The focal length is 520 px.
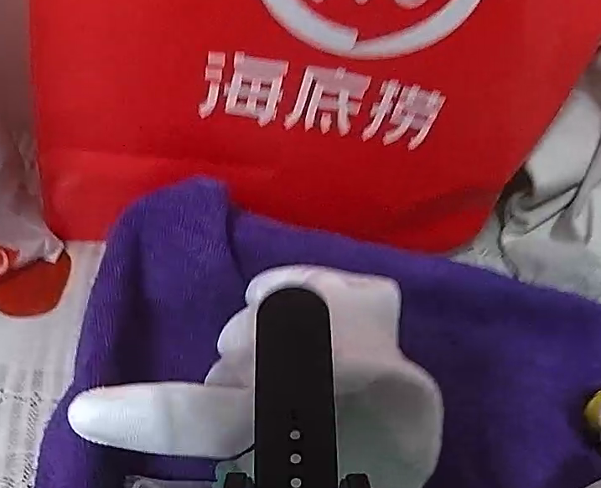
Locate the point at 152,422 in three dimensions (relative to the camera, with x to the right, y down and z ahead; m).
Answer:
(-0.041, 0.048, 0.132)

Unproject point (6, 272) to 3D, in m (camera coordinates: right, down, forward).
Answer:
(-0.131, 0.007, 0.204)

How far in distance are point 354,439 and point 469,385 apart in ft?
0.365

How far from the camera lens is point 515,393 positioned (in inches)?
9.29

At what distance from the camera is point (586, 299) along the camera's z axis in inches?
10.21

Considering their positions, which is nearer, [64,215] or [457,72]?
[457,72]

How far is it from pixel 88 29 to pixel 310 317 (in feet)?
0.416

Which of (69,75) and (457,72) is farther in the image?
(457,72)

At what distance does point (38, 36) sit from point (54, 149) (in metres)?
0.052

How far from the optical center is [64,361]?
18.7 cm

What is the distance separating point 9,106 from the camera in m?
0.196

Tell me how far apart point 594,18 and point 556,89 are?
40mm

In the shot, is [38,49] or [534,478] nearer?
[38,49]

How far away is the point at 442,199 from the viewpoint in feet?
0.806

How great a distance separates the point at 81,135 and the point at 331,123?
3.93 inches

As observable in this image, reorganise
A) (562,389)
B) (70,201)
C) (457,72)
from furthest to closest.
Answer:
(562,389)
(70,201)
(457,72)

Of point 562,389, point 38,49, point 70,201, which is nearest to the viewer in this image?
point 38,49

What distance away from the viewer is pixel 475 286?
240 mm

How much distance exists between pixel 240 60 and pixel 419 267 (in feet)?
0.393

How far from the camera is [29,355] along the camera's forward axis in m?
0.183

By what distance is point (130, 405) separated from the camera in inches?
5.18

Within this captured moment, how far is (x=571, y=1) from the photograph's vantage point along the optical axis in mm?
173

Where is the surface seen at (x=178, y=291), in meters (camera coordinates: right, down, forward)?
(-0.047, 0.018, 0.197)
